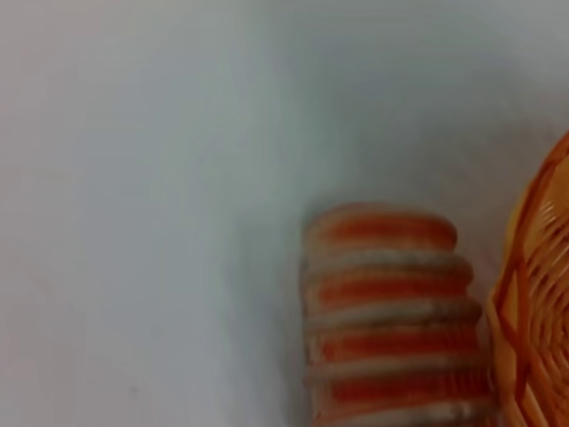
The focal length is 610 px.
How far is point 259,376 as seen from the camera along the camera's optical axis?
0.212m

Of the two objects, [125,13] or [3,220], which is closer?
[3,220]

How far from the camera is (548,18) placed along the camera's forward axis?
300 millimetres

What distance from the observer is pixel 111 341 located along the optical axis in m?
0.202

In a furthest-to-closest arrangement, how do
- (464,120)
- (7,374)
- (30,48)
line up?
(464,120) > (30,48) > (7,374)

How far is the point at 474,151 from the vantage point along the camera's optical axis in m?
0.265

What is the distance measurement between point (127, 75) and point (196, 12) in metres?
0.041

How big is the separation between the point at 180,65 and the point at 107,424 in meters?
0.135

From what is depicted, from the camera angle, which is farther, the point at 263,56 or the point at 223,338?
the point at 263,56

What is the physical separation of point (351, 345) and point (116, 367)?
7.7 centimetres

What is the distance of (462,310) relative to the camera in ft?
0.666

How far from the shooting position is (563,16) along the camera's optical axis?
303 millimetres

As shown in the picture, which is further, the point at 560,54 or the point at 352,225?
the point at 560,54

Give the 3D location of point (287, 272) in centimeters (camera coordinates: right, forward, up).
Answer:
(0.1, 22.6, -2.2)

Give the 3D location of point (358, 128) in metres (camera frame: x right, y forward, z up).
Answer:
(0.030, 0.254, 0.035)

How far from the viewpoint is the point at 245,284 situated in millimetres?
220

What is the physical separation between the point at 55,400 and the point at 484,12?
0.245 metres

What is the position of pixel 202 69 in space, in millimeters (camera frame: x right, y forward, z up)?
(-33, 244, 57)

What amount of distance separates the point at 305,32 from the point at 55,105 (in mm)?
106

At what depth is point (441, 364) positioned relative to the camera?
7.53 inches

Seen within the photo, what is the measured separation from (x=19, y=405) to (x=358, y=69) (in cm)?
18.1

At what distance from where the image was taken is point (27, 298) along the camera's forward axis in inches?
7.87

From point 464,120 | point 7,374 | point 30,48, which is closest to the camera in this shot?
point 7,374
